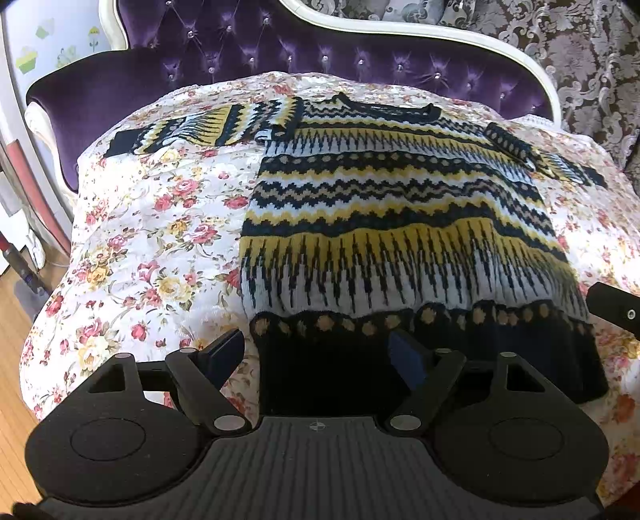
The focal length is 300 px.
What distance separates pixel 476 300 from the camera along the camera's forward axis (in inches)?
7.44

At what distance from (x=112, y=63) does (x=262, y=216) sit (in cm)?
58.3

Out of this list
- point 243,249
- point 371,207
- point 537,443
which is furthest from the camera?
point 371,207

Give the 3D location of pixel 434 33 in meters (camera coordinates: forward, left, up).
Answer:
(0.507, -0.283, 0.558)

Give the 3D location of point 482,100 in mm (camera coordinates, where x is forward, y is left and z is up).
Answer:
(565, -408, 409)

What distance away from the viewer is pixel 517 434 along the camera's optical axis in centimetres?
4.8

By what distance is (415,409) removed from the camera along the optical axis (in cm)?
6.5

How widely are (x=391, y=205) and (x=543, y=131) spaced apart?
62.1 cm

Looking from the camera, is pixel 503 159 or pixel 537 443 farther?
pixel 503 159

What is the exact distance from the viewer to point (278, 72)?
59.3 centimetres

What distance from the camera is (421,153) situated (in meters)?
0.33

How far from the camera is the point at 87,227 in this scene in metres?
0.37

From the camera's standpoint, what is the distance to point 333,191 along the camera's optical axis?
0.936 ft

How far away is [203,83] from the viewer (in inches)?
24.13

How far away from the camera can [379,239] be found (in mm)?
235

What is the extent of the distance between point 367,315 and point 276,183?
167mm

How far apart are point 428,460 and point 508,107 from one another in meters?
0.81

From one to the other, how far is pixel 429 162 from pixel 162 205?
30.4cm

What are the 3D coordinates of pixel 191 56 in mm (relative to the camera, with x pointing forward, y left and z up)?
(553, 308, 519)

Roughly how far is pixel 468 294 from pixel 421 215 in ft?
0.29

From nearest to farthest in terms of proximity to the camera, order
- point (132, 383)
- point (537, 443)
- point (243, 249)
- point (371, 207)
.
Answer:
point (537, 443), point (132, 383), point (243, 249), point (371, 207)

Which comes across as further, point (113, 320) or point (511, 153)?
point (511, 153)

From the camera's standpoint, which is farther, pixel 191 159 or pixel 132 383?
pixel 191 159
